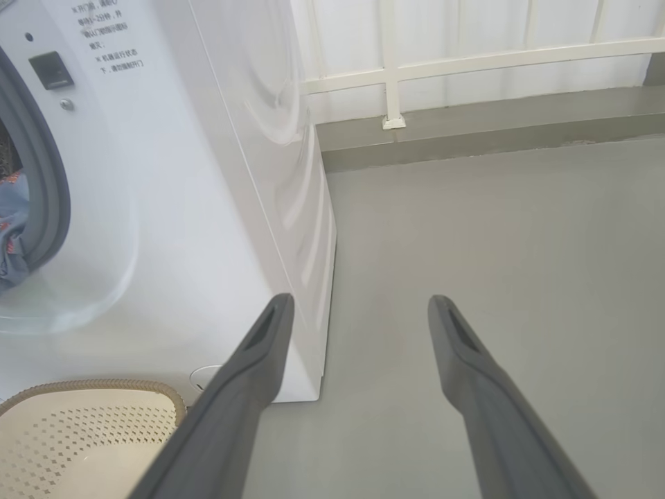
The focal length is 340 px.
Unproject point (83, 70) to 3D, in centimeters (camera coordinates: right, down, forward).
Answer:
(-15.7, -11.3, 22.5)

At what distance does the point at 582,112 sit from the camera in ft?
3.228

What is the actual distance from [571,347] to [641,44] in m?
1.035

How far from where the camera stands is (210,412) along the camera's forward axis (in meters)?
0.066

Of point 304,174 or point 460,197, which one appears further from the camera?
point 460,197

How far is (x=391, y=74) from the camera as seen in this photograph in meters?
1.056

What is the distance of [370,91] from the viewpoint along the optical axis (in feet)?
3.746

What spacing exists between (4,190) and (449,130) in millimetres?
1010

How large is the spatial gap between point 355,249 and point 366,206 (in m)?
0.186

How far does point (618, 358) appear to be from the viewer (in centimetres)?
46.3

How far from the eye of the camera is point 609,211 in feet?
2.389

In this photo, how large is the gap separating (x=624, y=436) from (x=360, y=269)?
1.632 ft

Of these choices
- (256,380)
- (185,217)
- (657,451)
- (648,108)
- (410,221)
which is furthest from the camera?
(648,108)

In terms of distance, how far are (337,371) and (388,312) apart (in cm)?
14.7

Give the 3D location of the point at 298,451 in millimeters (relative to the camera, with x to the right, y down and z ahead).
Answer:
(-48, 279, 449)

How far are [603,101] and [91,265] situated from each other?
4.479ft

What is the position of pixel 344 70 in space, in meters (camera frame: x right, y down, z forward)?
(0.037, -0.552, 1.092)

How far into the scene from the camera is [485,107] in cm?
112.8

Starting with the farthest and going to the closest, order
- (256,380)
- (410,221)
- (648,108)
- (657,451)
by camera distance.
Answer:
1. (648,108)
2. (410,221)
3. (657,451)
4. (256,380)

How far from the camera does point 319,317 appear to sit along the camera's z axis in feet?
1.753

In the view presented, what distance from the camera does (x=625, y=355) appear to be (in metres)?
0.465

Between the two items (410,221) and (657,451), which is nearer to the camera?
(657,451)

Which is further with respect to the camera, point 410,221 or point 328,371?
point 410,221
